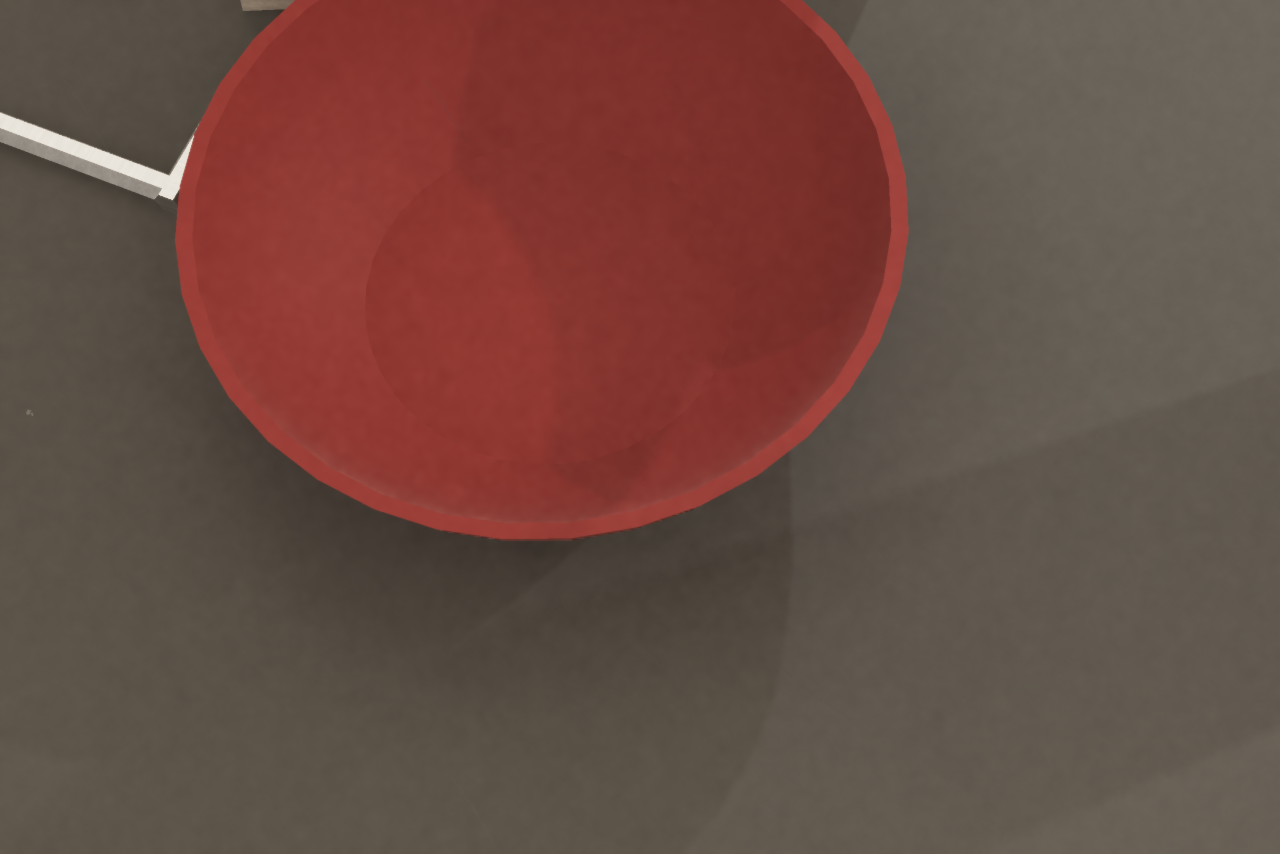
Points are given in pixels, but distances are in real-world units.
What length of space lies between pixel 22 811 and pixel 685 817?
0.11m

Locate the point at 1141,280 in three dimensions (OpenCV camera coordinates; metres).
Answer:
(0.094, -0.027, 0.561)

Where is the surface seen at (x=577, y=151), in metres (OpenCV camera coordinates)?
(-0.012, -0.052, 0.572)

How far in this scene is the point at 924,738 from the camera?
520 millimetres

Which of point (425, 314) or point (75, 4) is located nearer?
point (425, 314)

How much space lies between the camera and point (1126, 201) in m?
0.57

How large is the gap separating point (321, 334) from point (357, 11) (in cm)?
6.1

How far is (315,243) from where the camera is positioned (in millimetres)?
555

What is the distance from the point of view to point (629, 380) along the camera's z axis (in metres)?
0.55

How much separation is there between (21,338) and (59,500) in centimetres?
3.5

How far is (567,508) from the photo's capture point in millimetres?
524

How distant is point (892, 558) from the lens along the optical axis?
1.758 ft

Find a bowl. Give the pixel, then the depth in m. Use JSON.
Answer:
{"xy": [541, 250], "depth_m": 0.562}

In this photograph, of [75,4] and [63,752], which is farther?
[75,4]

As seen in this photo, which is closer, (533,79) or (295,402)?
(295,402)

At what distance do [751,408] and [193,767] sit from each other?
0.12 m

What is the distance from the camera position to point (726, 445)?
0.53 m

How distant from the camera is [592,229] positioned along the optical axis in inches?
22.20
